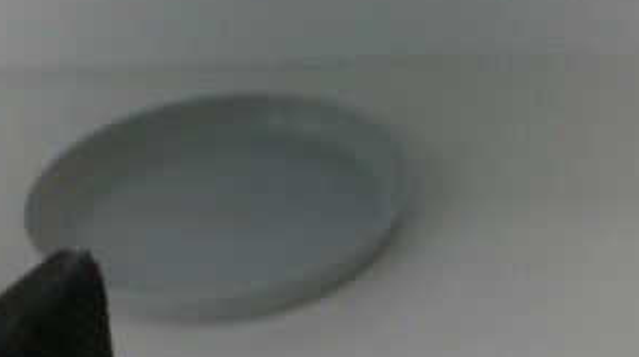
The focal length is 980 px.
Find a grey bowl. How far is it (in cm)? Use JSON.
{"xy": [223, 201], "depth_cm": 49.6}
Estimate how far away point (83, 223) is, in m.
0.479
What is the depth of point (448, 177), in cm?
52.0
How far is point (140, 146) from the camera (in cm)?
53.9
